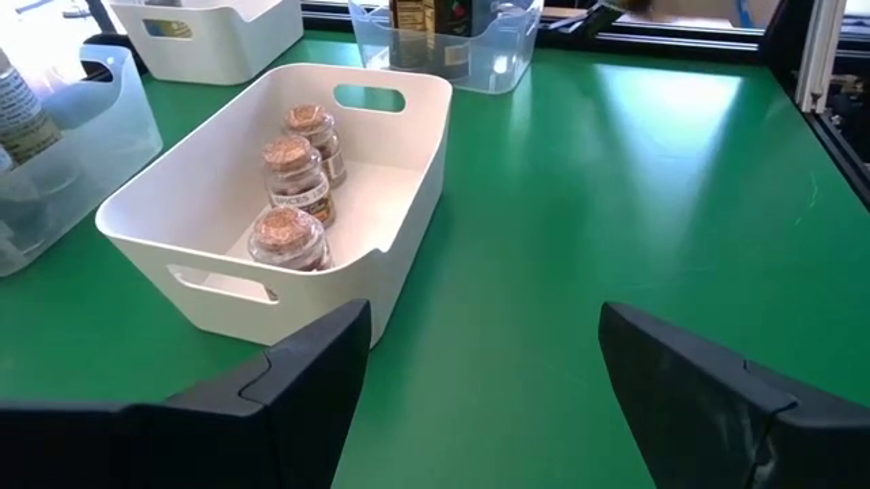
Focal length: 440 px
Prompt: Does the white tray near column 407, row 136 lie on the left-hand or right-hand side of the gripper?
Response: Left

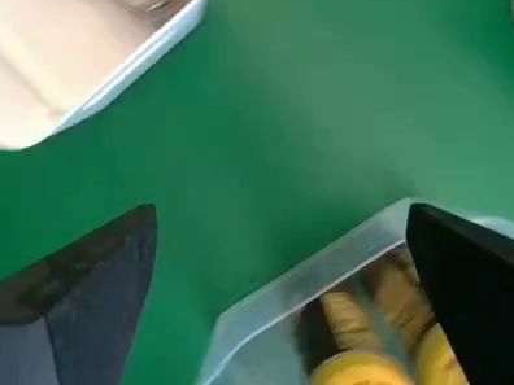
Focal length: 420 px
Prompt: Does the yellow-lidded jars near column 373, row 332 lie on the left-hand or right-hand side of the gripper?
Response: Right

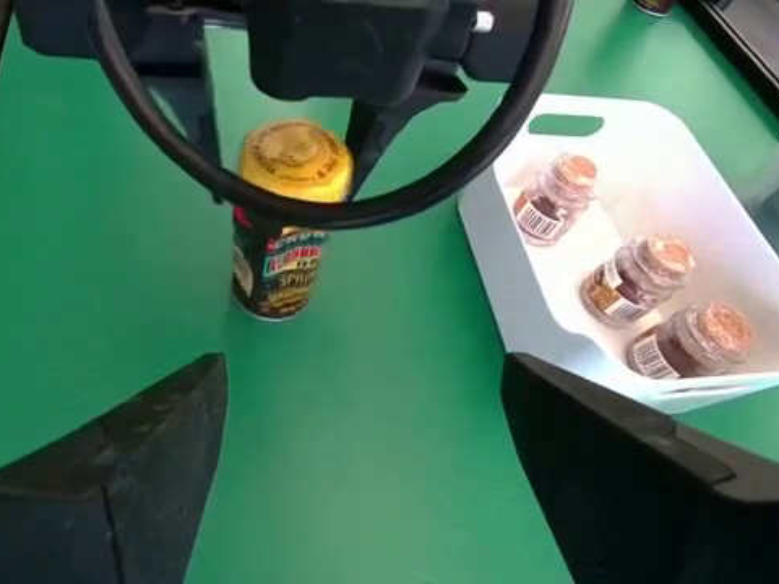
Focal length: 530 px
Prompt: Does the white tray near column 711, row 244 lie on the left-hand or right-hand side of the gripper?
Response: Right

